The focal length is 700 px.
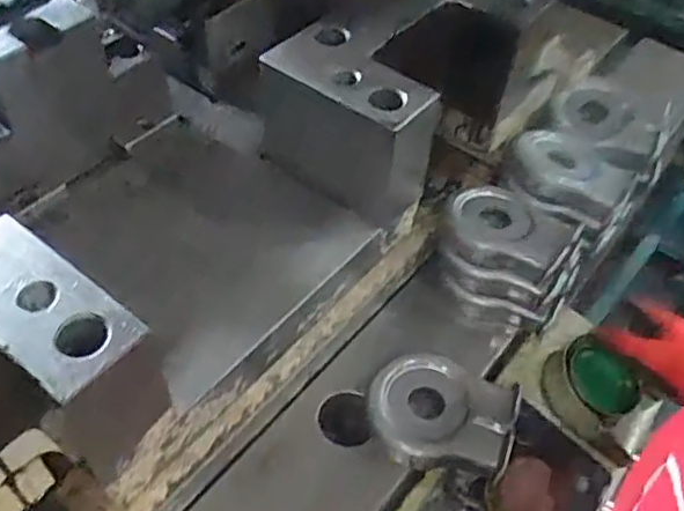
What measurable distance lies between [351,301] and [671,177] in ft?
1.906

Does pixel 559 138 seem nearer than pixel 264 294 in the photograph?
No

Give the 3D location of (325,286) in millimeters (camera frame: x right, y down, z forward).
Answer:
(-12, 23, 525)

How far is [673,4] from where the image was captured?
138.1cm

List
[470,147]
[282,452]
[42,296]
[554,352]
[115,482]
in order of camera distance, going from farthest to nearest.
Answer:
[470,147] → [554,352] → [282,452] → [115,482] → [42,296]

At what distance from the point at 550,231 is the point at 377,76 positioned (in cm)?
23.0

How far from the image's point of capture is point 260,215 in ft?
1.848

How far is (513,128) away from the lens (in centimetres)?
72.8

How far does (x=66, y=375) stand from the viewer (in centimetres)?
35.6

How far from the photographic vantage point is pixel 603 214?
0.651 m

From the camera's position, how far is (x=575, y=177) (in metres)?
0.682

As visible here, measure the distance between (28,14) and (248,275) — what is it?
0.245 m

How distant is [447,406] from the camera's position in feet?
1.904

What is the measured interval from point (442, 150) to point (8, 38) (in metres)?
0.414

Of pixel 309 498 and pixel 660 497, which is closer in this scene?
pixel 660 497

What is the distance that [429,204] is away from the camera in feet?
2.342

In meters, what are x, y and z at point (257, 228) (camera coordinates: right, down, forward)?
(-0.066, -0.021, 0.553)

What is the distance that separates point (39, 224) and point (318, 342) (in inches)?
9.49

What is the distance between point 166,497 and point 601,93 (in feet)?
1.843

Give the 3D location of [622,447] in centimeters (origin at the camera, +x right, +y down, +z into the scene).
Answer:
(23.9, 16.5, 60.2)

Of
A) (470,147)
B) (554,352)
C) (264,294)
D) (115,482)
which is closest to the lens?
(115,482)

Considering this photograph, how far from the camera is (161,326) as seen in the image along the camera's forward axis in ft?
1.551

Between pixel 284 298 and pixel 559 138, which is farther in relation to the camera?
pixel 559 138
